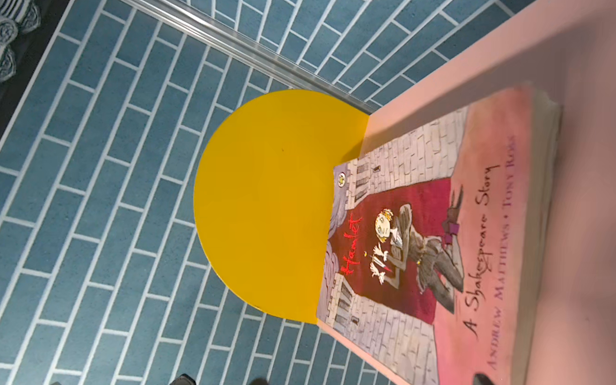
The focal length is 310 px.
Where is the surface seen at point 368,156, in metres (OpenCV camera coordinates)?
(0.050, -0.026, 0.250)

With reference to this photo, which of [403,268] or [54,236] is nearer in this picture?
[403,268]

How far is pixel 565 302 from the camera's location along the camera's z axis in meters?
0.10

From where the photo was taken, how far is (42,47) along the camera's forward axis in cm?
58.5

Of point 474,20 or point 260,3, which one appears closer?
point 474,20

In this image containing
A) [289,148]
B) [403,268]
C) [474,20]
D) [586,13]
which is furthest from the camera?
[474,20]

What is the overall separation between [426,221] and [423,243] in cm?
1.2

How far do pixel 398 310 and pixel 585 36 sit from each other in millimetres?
153

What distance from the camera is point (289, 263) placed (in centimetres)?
28.5

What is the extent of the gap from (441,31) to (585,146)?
0.41 meters

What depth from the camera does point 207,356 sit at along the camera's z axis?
0.60m

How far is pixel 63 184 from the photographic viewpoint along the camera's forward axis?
1.866ft

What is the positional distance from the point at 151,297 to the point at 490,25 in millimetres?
658

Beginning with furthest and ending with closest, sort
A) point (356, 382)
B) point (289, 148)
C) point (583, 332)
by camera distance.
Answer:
point (356, 382), point (289, 148), point (583, 332)

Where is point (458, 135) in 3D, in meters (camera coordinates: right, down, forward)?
(0.081, -0.028, 0.159)

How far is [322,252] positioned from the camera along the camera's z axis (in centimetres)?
29.3

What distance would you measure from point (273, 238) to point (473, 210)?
181 millimetres

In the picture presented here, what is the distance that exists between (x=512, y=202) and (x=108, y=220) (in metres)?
0.61

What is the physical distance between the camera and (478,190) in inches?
5.41

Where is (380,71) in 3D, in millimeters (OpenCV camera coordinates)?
(140, -208, 585)

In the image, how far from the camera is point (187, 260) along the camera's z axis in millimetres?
606

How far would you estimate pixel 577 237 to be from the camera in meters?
0.10

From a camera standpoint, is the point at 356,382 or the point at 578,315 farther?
the point at 356,382
